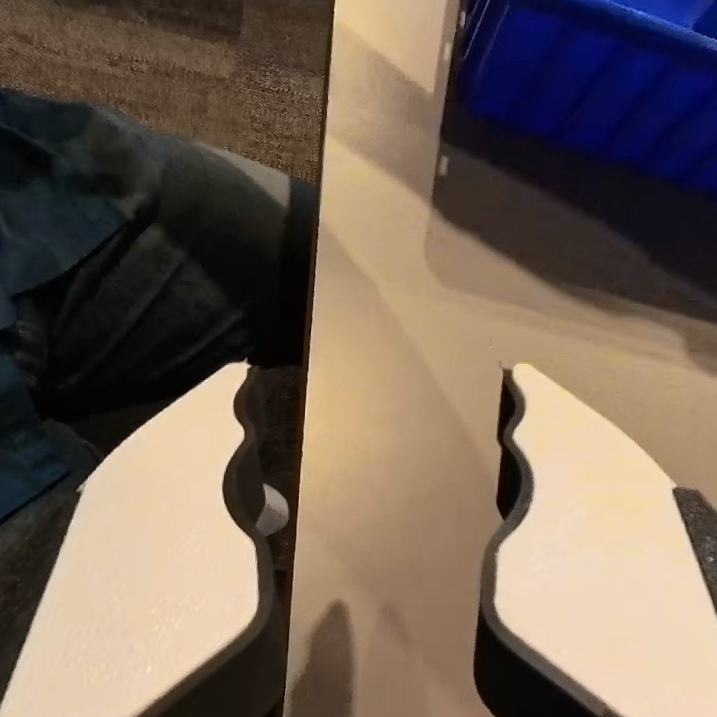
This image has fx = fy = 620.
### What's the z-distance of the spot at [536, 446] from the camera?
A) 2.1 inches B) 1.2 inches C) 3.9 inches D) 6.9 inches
C)

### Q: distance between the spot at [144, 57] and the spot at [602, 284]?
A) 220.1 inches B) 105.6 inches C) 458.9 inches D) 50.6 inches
D)

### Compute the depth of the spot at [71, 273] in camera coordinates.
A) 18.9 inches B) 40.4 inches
A)

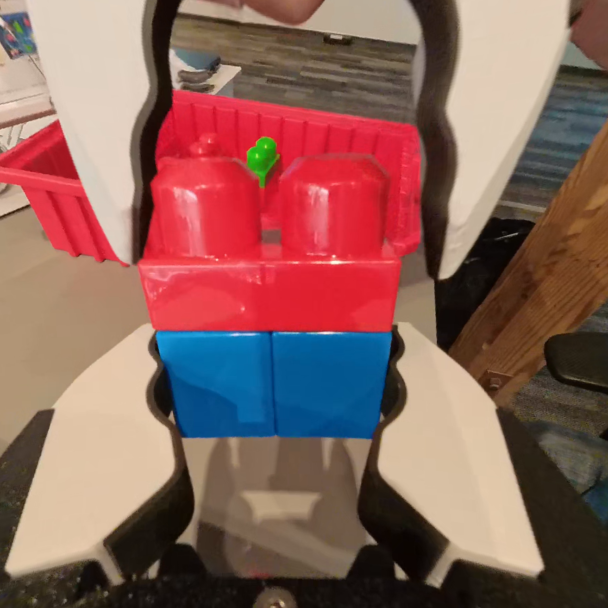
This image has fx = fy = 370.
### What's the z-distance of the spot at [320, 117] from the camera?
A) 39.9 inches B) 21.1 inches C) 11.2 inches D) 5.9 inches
B)

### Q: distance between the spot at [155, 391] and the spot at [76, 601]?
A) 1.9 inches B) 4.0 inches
A)

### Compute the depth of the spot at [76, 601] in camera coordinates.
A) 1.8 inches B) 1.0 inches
A)

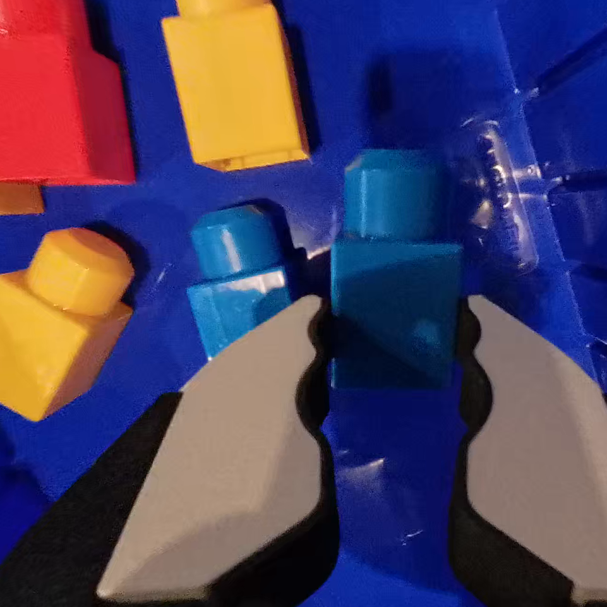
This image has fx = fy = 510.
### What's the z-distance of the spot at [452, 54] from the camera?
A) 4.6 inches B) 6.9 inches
B)

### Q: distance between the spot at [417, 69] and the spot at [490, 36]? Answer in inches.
1.1 inches

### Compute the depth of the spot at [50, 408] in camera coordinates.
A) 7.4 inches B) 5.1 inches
A)

